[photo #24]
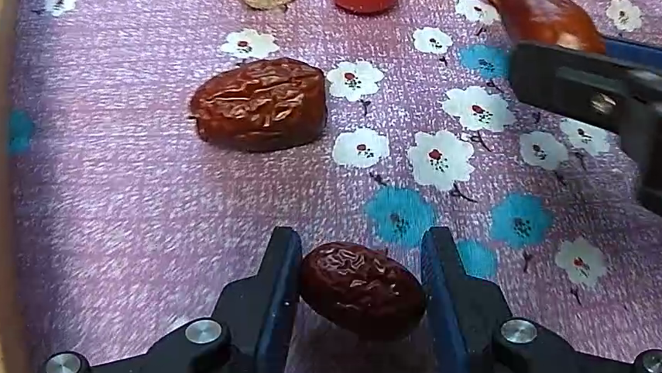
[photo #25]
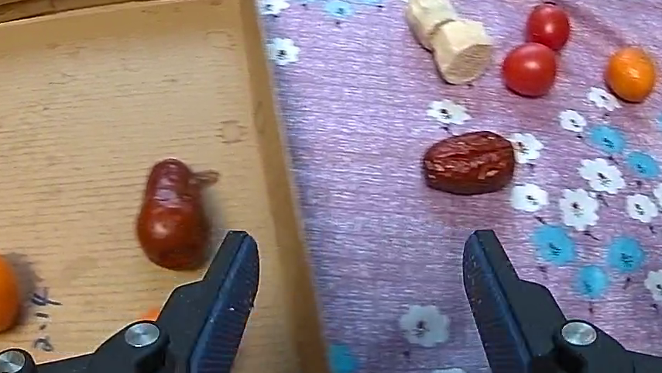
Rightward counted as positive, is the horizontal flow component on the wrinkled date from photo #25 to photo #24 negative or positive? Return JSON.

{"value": "negative"}

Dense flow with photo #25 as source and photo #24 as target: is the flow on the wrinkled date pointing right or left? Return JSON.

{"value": "left"}

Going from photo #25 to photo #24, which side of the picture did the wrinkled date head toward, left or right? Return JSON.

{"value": "left"}

